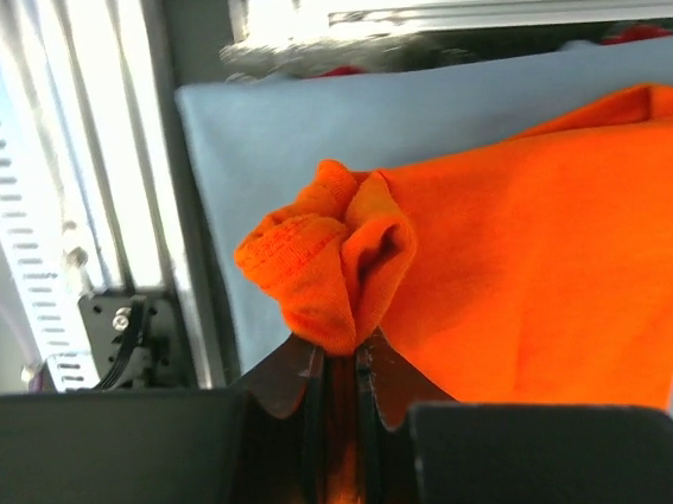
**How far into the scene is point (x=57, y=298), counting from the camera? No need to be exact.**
32 cm

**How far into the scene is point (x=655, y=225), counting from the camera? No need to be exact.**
21 cm

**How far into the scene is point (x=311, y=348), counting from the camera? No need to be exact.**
11 cm

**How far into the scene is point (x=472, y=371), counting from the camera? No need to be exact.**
22 cm

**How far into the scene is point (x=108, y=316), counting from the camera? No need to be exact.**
31 cm

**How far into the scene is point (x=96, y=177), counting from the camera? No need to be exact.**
29 cm

